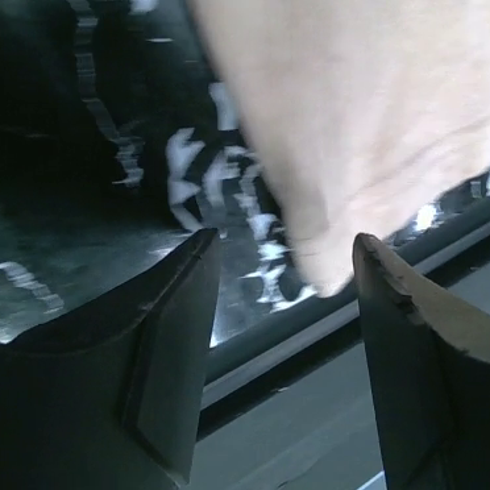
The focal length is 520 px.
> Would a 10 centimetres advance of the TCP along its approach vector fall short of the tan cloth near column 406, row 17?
Nope.
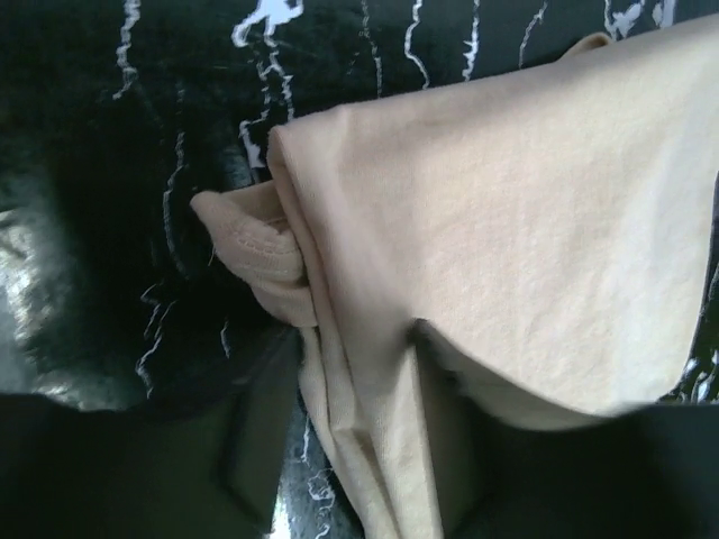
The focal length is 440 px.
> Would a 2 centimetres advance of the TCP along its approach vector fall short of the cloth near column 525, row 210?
Yep.
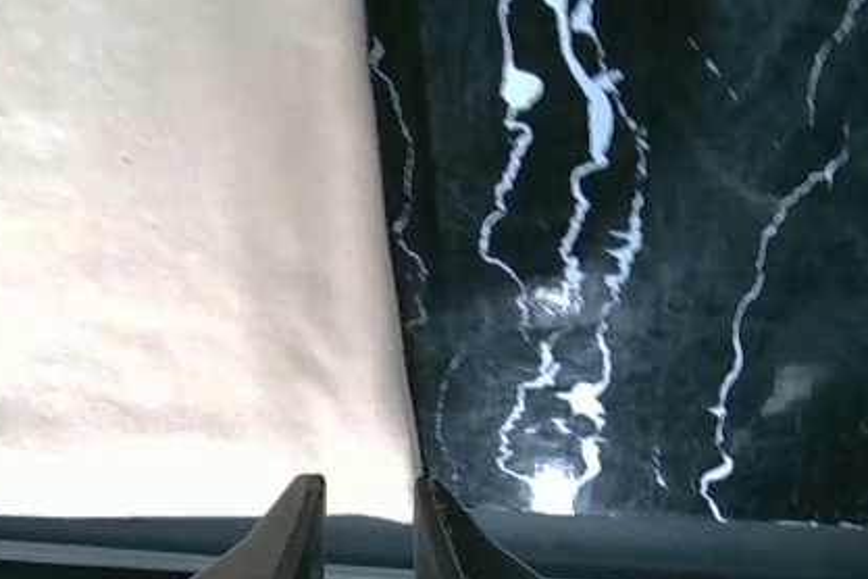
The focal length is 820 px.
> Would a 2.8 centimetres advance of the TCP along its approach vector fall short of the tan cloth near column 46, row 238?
Yep.
